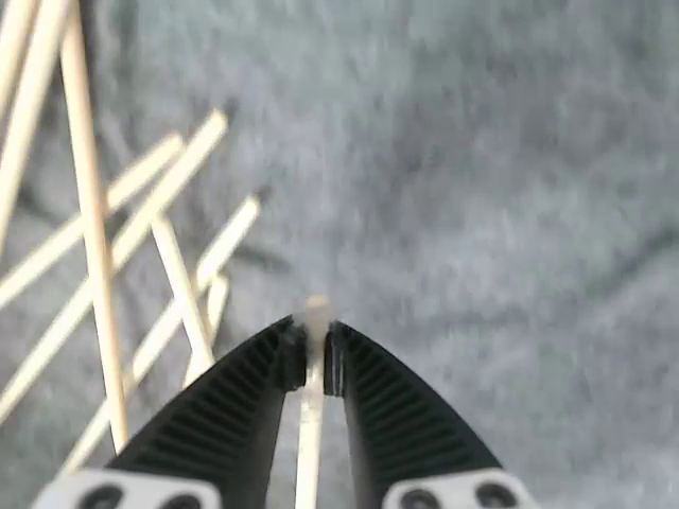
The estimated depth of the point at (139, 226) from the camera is 0.154 metres.
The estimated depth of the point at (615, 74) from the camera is 0.131 metres.
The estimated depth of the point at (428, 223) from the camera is 0.155 metres.
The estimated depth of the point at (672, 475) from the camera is 0.212 metres.
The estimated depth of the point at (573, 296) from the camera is 0.167 metres.
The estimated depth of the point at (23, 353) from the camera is 0.185 metres.
